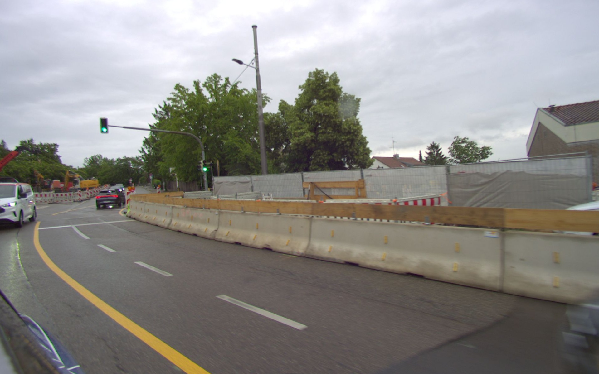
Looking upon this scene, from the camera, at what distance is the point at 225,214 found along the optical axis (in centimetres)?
886

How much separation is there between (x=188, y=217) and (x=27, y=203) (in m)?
10.00

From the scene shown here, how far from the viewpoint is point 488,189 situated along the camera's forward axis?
30.7 feet

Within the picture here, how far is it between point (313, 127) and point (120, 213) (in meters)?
12.0

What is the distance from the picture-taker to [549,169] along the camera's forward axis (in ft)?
27.1

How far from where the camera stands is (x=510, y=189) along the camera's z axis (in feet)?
29.3

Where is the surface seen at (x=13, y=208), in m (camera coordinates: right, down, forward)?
(-12.30, 0.97, 13.61)

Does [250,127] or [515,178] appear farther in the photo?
[250,127]

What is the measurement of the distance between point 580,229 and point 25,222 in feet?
63.2

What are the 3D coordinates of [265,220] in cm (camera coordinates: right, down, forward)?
(-74, 82, 769)

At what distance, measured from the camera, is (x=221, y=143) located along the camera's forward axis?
95.2 feet

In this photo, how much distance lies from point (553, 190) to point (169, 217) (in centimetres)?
1215

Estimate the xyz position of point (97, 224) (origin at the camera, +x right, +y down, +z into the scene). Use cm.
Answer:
(-813, 155, 1283)

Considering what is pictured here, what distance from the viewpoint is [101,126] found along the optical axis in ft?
66.8

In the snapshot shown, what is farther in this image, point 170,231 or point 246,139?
point 246,139

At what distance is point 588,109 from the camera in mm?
17210

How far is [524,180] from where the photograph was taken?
340 inches

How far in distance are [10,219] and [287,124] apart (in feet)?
45.2

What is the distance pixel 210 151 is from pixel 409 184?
2248cm

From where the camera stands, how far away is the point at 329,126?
16496mm

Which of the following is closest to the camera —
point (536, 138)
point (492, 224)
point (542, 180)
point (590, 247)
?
point (590, 247)

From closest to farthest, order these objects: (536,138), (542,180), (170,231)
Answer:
1. (542,180)
2. (170,231)
3. (536,138)

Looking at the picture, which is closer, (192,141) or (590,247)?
(590,247)
